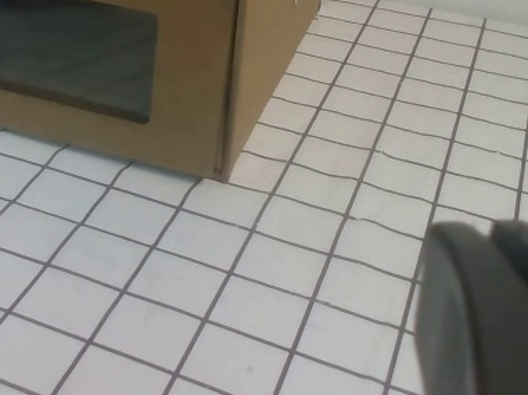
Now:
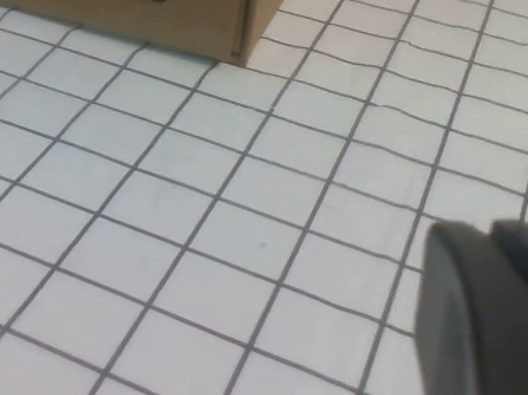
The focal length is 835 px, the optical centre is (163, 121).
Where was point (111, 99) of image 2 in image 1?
[99, 220]
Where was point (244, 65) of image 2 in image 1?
[226, 181]
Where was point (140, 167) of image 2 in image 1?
[129, 290]
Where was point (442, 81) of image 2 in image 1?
[417, 191]
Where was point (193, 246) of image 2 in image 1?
[183, 372]
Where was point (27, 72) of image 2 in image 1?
[17, 195]
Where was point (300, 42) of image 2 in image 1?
[279, 155]
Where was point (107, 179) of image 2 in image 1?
[97, 304]
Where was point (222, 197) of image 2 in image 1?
[210, 319]
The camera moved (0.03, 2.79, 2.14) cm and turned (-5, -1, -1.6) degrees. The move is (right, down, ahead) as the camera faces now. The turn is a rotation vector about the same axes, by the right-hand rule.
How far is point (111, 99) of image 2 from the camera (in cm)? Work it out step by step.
Same point in image 1: (99, 220)
Lens distortion: small
Without the rotation = (99, 220) rotated by (5, 1, 1.6) degrees = (112, 145)
Shift in y = 145 − 99 = 46 px
Pixels from centre = 145 − 121 = 24 px
Depth = (focal length × move down − pixels from centre × move ahead) / shift = (835 × 2.79 − 24 × 2.14) / 46 = (2329.65 − 51.36) / 46 = 2278.29 / 46 = 49.5 cm
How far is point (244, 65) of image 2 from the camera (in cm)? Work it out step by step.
Same point in image 1: (226, 181)
Lens distortion: small
Without the rotation = (226, 181) rotated by (5, 1, 1.6) degrees = (240, 110)
Shift in y = 110 − 65 = 45 px
Pixels from centre = 110 − 121 = -11 px
Depth = (focal length × move down − pixels from centre × move ahead) / shift = (835 × 2.79 − (-11) × 2.14) / 45 = (2329.65 − (-23.54)) / 45 = 2353.19 / 45 = 52.3 cm
